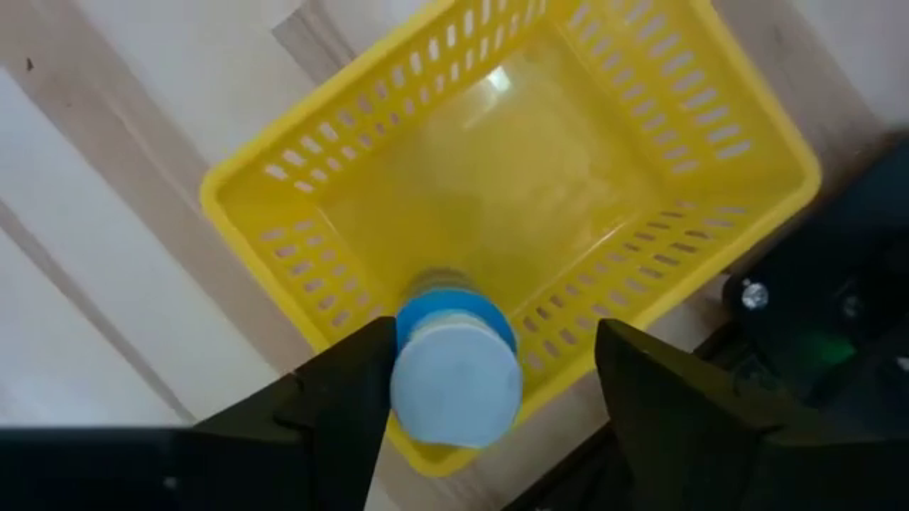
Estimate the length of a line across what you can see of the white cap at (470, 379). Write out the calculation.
Physical span ≈ 2.6 cm
Opposite edges: (393, 372), (521, 384)
Span in pixels = √((521 − 393)² + (384 − 372)²) = 129 px
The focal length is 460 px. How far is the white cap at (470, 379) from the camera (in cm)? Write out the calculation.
Distance from the camera = focal length × physical span / span in pixels = 460 × 2.6 / 129 = 9.3 cm
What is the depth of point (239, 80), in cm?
18.4
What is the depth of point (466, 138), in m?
0.19
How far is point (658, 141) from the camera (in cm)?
17.9
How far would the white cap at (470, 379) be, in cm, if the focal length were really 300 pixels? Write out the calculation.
Distance from the camera = focal length × physical span / span in pixels = 300 × 2.6 / 129 = 6.0 cm
